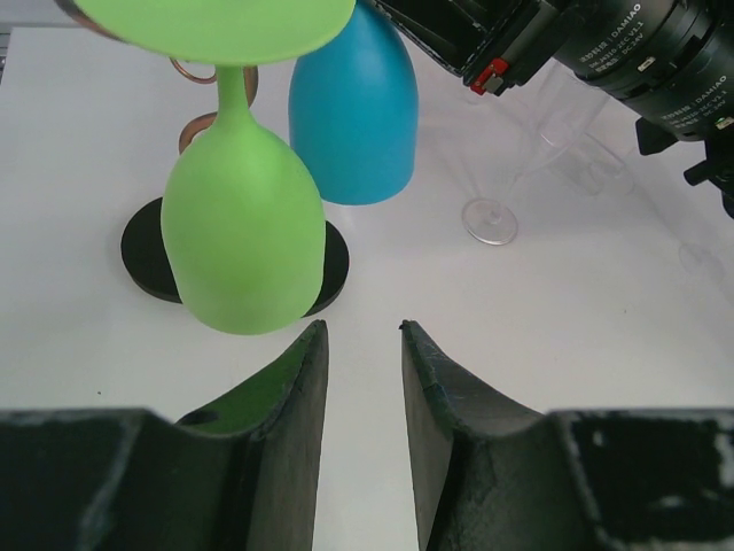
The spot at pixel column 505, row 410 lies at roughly 8 cm from the camera.
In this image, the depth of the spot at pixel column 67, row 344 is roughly 39 cm.
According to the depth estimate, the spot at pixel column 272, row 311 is 23 cm from the camera.
